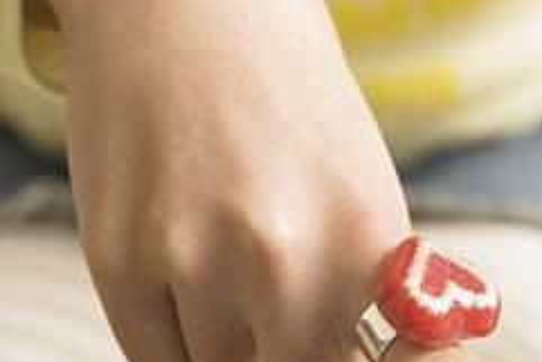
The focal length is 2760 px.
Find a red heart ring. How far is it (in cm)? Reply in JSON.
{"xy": [435, 295], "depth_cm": 43.9}
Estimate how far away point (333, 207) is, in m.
0.47
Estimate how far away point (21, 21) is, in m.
0.54
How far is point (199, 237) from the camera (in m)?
0.47
